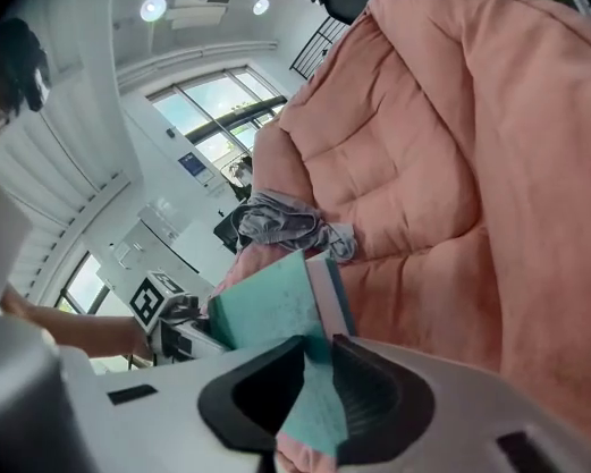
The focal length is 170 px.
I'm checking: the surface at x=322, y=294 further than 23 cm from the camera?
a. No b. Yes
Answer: a
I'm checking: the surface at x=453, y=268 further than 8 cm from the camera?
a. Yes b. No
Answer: a
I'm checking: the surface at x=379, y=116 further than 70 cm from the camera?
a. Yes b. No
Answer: b
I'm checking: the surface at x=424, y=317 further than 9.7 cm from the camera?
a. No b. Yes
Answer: b
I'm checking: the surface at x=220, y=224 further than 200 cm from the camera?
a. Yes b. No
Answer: a
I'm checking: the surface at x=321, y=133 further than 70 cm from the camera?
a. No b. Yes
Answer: a
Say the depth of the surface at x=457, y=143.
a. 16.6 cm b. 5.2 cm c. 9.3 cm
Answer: a
